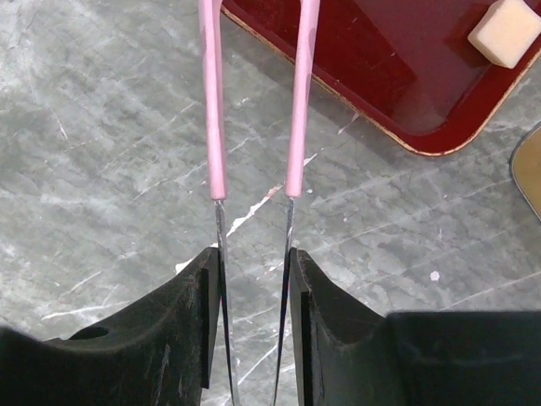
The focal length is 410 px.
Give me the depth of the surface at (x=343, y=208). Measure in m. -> 0.242 m
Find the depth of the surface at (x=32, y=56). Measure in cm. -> 20.0 cm
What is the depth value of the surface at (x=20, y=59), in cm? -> 19.9 cm
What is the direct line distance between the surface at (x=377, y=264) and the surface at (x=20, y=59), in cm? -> 22.9 cm
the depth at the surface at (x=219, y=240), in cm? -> 23.9 cm
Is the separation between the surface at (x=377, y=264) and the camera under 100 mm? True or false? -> false
